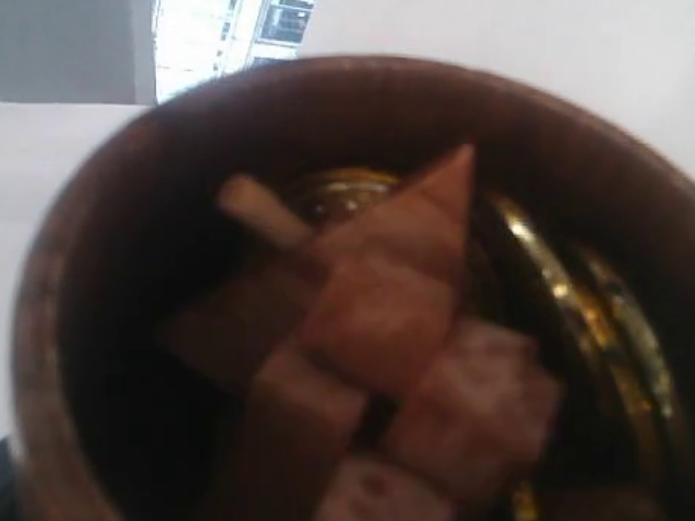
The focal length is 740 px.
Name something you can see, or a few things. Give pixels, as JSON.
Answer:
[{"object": "wooden cup", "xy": [90, 346]}]

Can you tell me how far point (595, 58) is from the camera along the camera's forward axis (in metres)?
0.348

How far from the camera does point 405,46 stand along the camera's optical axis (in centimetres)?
54.0

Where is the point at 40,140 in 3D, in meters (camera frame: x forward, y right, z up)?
(0.702, -0.291, 0.114)

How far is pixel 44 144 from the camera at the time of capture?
2.304 feet

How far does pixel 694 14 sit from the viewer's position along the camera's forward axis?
0.963 feet

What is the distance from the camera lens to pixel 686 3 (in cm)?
29.7

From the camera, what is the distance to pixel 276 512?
0.256 ft

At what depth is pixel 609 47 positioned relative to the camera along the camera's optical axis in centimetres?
33.9

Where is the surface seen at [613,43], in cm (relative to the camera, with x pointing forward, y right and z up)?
(33.6, 12.1, 9.9)

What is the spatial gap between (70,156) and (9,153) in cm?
5.2

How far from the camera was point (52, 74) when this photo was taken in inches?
40.73

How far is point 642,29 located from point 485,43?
0.431 ft

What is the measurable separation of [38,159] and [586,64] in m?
0.525
